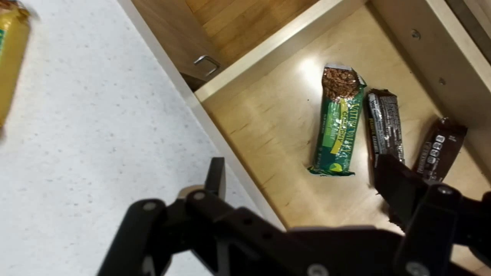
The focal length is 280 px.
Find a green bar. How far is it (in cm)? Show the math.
Pixel: (337, 122)
Edges: (330, 175), (347, 67)
Span in pixels = sqrt((347 - 330)^2 + (175 - 67)^2) = 109 px
Actual span ≈ 13.1 cm
Distance = focal length * actual span / span in pixels = 280 * 13.1 / 109 = 33.7 cm
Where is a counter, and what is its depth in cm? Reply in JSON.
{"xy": [107, 115], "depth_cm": 23.2}
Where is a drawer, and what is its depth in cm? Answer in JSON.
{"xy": [280, 46], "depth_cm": 27.3}
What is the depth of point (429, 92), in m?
0.334
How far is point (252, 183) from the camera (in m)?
0.247
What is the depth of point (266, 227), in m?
0.087
